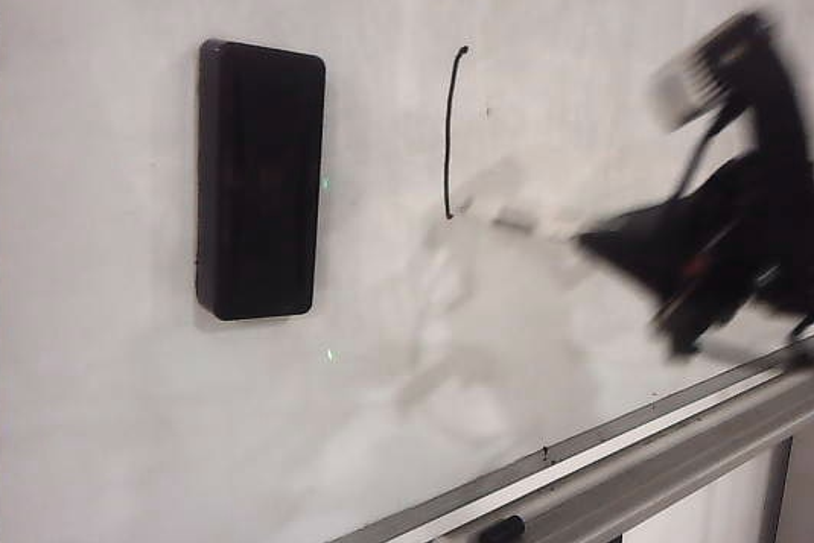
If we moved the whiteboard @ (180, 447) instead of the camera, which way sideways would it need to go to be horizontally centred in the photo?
Right
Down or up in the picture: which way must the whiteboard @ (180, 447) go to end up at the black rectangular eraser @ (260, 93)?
Up
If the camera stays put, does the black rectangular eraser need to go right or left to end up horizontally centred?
Right
